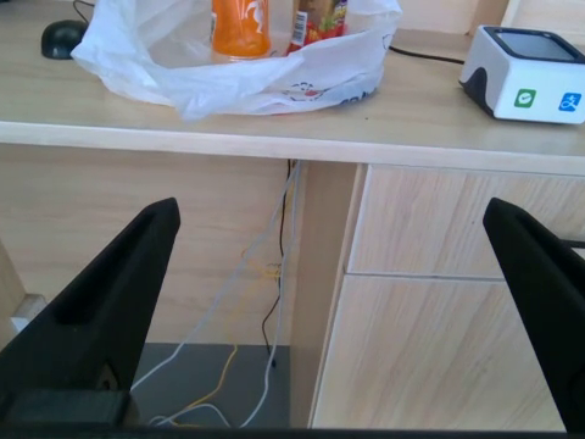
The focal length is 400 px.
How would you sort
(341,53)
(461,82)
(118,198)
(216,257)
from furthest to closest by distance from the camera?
(216,257) > (118,198) > (461,82) > (341,53)

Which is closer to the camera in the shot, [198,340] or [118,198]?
[118,198]

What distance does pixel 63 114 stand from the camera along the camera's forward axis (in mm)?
338

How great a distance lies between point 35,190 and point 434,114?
35.36 inches

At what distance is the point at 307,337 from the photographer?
682 mm

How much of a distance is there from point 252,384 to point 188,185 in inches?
24.07

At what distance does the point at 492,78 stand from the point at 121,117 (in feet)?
1.158

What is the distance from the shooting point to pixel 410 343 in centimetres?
49.8

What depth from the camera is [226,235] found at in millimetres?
989

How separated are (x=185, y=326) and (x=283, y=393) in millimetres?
353

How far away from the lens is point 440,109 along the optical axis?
406mm

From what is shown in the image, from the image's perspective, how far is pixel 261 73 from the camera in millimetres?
313

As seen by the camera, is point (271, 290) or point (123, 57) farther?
point (271, 290)

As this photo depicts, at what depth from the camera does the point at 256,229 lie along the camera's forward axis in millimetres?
971

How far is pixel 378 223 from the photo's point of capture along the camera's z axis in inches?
15.05

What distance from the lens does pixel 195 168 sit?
34.77 inches

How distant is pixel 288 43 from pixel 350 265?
0.884 feet

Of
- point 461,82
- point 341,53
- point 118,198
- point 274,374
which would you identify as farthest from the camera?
point 274,374

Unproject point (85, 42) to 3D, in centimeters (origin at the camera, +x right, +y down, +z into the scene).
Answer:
(-14.7, -12.6, 28.9)

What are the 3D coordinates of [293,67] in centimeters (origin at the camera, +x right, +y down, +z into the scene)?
(0.1, -12.3, 32.5)

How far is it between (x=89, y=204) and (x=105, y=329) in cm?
97.1

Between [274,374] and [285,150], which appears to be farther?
[274,374]

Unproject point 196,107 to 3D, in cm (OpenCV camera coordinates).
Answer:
(-6.8, -7.9, 28.7)
